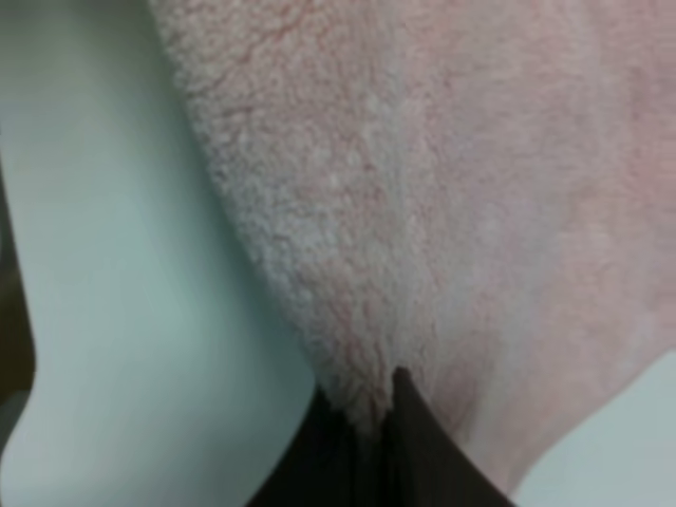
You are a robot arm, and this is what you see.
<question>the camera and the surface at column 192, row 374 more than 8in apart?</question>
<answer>No.</answer>
